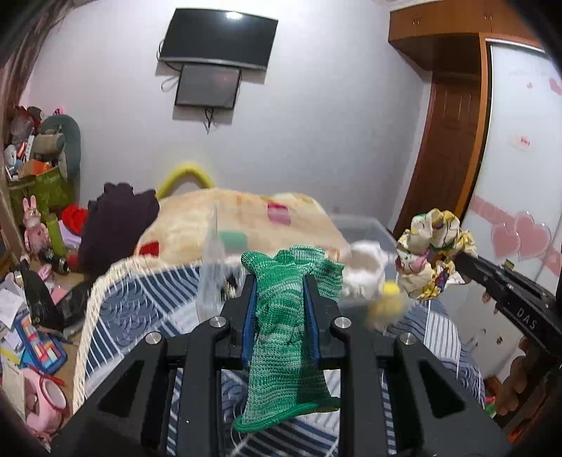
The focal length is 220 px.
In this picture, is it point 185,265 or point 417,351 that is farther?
point 185,265

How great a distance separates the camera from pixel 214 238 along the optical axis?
25.0 centimetres

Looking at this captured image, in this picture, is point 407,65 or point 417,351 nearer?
point 417,351

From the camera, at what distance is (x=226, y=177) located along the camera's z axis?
4.852 ft

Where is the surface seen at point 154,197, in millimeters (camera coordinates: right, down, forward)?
(-497, -116, 735)

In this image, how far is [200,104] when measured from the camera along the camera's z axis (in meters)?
1.121

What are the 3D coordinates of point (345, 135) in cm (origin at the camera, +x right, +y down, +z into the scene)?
(52.4, -74.9, 160.6)

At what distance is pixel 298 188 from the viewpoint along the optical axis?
1.712 meters

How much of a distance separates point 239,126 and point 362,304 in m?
1.423

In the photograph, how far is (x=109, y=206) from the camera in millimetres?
539

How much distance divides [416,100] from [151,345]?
253.2 centimetres

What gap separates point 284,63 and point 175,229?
135.7 cm

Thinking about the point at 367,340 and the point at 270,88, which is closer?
the point at 367,340

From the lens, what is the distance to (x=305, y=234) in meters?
0.324

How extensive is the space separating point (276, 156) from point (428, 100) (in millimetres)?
1796

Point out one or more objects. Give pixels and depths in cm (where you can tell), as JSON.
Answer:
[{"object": "bed", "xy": [141, 306], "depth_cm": 19.7}, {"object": "clear bin", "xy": [362, 229]}]

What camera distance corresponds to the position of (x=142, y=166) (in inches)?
48.24

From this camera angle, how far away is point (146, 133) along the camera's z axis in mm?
1135
